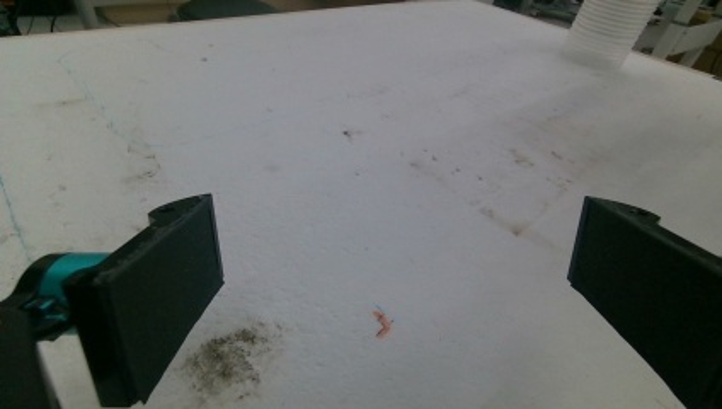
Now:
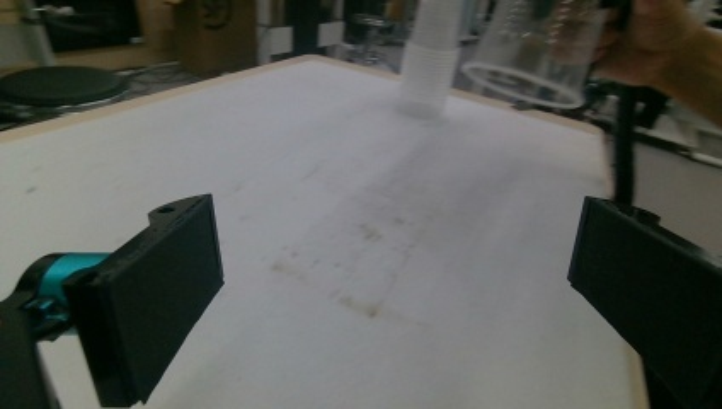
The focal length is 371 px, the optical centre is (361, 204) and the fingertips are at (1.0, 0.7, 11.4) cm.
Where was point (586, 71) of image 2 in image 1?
out of view
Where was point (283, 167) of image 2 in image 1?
[429, 83]
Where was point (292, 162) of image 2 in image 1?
[439, 81]
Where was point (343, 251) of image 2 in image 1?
[488, 167]
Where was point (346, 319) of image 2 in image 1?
[486, 228]
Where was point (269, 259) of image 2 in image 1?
[408, 156]
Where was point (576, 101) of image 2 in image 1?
out of view
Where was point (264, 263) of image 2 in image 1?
[402, 158]
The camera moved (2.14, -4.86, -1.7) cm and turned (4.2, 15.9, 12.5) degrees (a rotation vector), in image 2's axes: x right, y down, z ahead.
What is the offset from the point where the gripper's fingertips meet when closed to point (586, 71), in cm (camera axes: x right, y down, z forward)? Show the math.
Match in image 1: out of view, so can't triangulate
Estimated depth: about 19.8 cm
Right of the camera: about 12.2 cm
Down from the camera: about -7.2 cm
Offset = (right, down, depth) - fingertips = (12.2, -7.2, 19.8) - (1.0, 0.7, 11.4) = (11.2, -7.9, 8.4) cm
Between the fingers? no
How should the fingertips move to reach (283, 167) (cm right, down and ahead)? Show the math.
Match in image 1: (429, 83)
Lens distortion: small
Without the rotation = (429, 83) rotated by (-4.2, -15.9, -12.5) degrees = (301, 112)
Parallax in y = 112 - 167 = -55 px
Pixels from centre = 112 - 204 = -92 px
Depth = (focal length * move down - pixels from centre * move ahead) / parallax = (371 * (-4.86) - (-92) * (-1.7)) / (-55) = (-1803.06 - 156.4) / (-55) = -1959.46 / (-55) = 35.6 cm
Right of the camera = (x - centre x) * depth / focal length = (283 - 361) * 35.6 / 371 = -7.5 cm
Down from the camera = (y - centre y) * depth / focal length = (167 - 204) * 35.6 / 371 = -3.6 cm
Offset = (right, down, depth) - fingertips = (-7.5, -3.6, 35.6) - (1.0, 0.7, 11.4) = (-8.5, -4.3, 24.2) cm
Between the fingers? no
